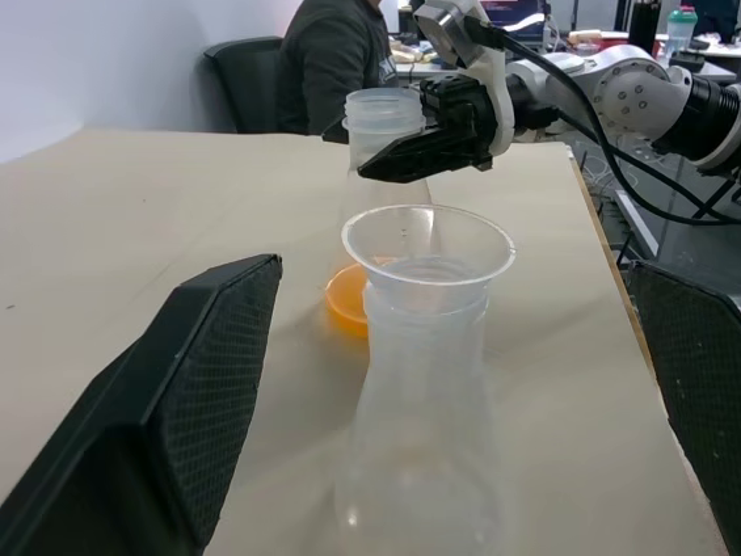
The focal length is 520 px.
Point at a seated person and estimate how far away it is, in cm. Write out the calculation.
Pixel: (349, 30)
Edge pixels: (292, 19), (388, 36)
Apparent size = sqrt((388 - 292)^2 + (36 - 19)^2) = 97 px
True size: about 17.6 cm
Depth = focal length * true size / apparent size = 520 * 17.6 / 97 = 94.4 cm
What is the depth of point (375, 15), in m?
0.940
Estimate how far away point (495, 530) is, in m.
0.210
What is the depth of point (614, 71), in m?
0.338
